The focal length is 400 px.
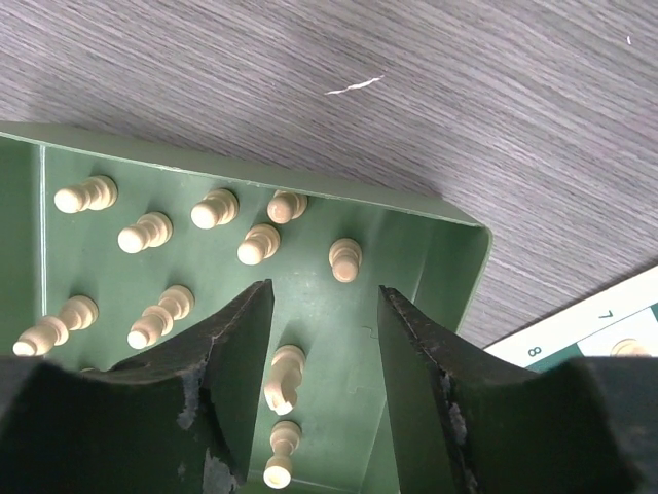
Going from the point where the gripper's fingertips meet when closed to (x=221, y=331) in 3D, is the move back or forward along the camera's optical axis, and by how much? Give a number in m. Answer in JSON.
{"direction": "back", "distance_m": 0.053}

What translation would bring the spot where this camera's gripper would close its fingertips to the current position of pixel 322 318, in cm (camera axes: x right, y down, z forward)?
(-0.1, 1.8, 5.3)

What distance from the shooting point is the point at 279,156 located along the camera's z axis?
0.183 meters

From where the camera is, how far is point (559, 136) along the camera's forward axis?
0.174 m

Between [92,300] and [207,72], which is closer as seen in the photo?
[207,72]

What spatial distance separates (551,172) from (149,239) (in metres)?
0.180

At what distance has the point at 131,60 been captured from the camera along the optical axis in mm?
175

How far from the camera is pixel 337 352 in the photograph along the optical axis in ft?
0.681

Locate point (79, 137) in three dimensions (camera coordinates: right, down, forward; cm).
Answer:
(-9.6, -4.2, 15.2)

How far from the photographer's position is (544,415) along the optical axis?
0.041 metres

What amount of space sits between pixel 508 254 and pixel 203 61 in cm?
16.4

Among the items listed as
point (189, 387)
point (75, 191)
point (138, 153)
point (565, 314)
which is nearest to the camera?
point (189, 387)

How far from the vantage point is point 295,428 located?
0.715 ft

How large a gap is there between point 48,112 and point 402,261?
0.178 metres

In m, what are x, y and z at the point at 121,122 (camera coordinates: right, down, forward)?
(-0.095, -0.056, 0.182)

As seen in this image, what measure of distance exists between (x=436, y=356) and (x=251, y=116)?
138 mm

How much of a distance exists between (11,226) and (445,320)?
192 mm

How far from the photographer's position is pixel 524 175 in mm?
179

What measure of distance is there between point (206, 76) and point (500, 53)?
12.5 cm

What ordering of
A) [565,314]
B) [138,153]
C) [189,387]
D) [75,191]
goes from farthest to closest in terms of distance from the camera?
[565,314], [75,191], [138,153], [189,387]

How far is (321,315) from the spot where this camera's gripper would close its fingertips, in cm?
5.6

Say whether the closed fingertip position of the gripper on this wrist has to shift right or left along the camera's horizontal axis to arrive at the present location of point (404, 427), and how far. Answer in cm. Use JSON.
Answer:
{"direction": "right", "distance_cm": 2.1}

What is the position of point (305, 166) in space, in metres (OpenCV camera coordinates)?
(-0.011, -0.036, 0.183)

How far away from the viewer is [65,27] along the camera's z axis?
0.565ft

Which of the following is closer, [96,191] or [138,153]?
[138,153]

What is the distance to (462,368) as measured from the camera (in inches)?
2.85

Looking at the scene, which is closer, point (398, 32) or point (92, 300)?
point (398, 32)
